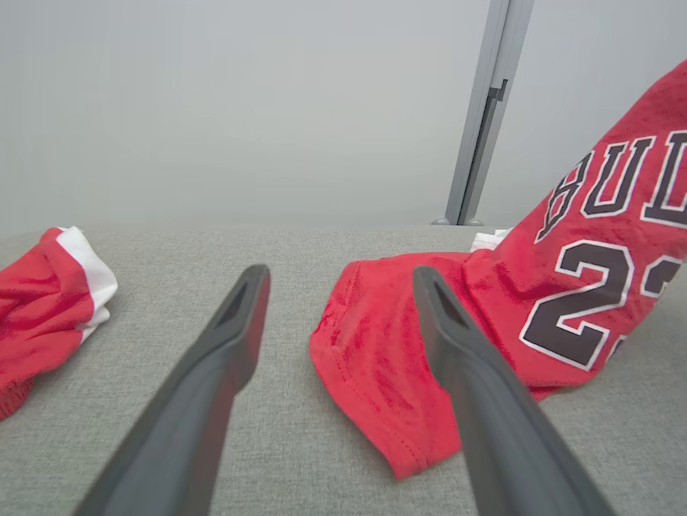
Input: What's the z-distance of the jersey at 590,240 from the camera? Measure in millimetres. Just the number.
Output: 225
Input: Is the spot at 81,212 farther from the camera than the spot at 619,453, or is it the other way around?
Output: spot at 81,212
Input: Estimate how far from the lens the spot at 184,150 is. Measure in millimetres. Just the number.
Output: 667
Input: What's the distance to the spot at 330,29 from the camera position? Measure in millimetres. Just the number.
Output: 571
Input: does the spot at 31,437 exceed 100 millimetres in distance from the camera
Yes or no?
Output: Yes.
